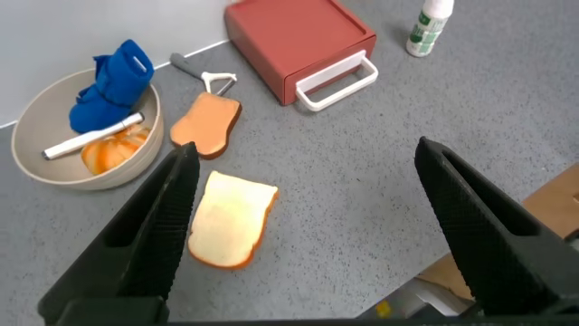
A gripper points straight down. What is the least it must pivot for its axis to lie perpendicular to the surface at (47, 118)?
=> About 67°
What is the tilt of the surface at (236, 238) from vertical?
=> About 89°
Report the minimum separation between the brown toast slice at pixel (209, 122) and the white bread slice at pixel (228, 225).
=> About 2.7 cm
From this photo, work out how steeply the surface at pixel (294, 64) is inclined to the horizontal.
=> About 13°
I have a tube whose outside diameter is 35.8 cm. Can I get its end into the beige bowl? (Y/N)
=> N
